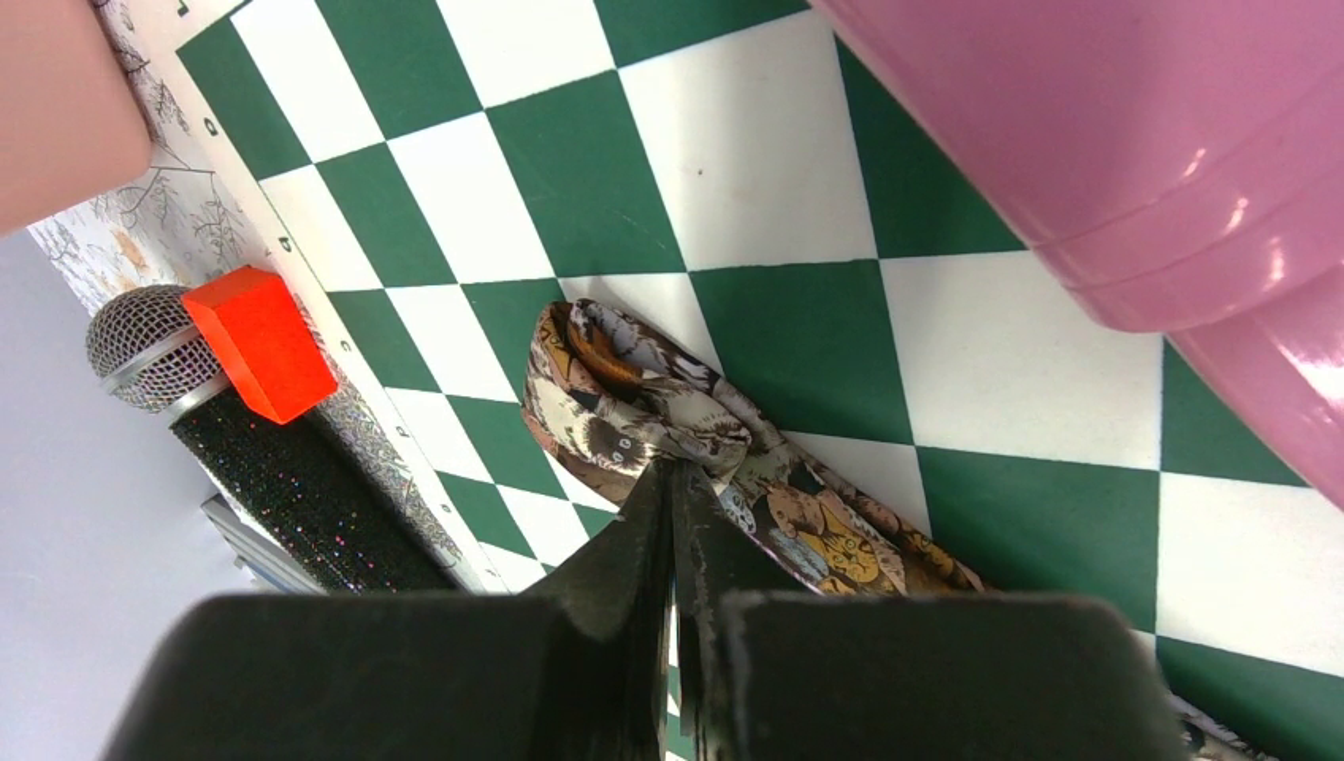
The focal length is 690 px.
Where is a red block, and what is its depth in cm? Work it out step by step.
Pixel: (240, 308)
Opposite edges: (223, 276), (304, 411)
Size in pixels = √((304 - 223)² + (411 - 276)²) = 157 px
True size ≈ 5.4 cm
Distance from the camera = focal length · true size / size in pixels = 690 · 5.4 / 157 = 23.7 cm
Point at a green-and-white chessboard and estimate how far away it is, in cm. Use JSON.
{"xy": [506, 154], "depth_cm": 13.9}
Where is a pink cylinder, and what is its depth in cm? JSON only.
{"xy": [1135, 118], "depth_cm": 5.4}
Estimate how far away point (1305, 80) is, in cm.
4.9
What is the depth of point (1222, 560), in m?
0.105
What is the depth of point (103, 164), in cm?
21.6
